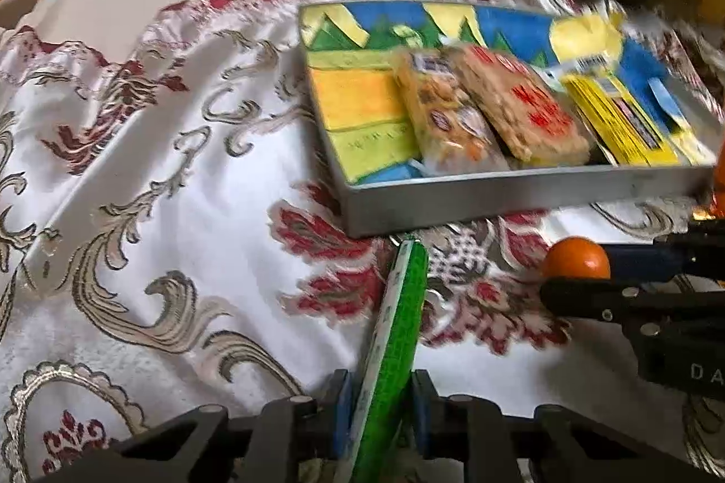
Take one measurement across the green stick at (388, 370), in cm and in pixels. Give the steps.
Real size ~ 1.6 cm
Edges: (366, 364), (410, 376)
Apparent size = sqrt((410 - 366)**2 + (376 - 364)**2) = 46 px
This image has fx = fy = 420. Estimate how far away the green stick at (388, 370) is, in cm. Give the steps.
Distance from the camera = focal length * real size / apparent size = 420 * 1.6 / 46 = 14.6 cm
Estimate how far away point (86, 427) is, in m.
0.120
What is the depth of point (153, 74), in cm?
30.3
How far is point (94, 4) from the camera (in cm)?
33.7
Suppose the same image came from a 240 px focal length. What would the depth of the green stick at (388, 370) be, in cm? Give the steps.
Distance from the camera = focal length * real size / apparent size = 240 * 1.6 / 46 = 8.3 cm
